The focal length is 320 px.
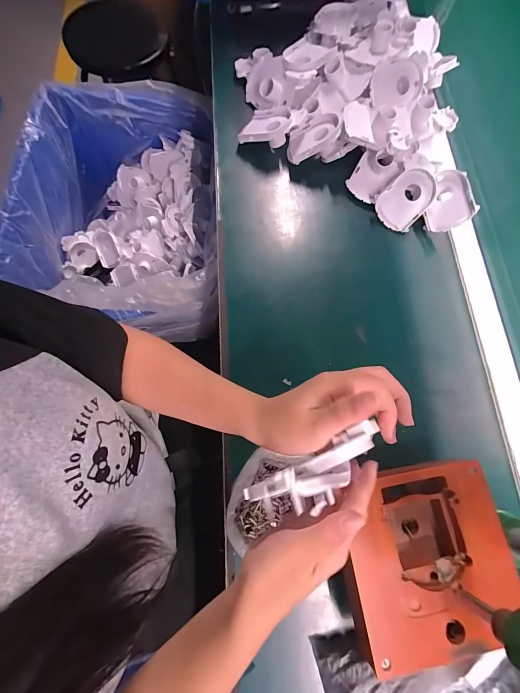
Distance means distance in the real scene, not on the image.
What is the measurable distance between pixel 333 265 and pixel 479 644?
0.421 metres

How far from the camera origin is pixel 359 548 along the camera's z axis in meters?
0.296

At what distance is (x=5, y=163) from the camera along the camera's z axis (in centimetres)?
125.2

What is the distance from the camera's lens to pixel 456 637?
11.09 inches

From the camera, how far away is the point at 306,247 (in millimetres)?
466

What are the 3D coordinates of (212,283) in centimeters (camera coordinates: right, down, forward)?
(-7.7, -10.3, 52.1)

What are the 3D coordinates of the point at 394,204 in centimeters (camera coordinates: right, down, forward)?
(19.5, -20.6, 46.6)

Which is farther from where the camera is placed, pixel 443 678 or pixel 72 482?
pixel 443 678

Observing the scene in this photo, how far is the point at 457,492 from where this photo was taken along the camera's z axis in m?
0.314

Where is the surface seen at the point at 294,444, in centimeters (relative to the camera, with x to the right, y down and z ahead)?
(2.7, 7.5, 24.4)

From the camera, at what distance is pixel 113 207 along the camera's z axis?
0.859 metres

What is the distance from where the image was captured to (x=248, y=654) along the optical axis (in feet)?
0.750

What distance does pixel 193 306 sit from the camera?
0.539 m

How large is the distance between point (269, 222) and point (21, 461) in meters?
0.407

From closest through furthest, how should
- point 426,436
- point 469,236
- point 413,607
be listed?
point 413,607 < point 426,436 < point 469,236

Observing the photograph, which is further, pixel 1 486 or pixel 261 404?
pixel 261 404

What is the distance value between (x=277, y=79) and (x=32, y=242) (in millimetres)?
523

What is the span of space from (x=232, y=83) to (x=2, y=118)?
1.314 metres

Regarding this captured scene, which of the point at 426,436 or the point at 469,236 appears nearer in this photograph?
the point at 426,436

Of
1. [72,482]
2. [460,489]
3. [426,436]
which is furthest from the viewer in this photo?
[426,436]

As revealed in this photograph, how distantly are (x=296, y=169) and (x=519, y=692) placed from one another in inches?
26.57

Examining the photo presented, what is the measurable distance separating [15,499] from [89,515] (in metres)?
0.062

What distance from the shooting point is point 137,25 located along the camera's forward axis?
942 mm
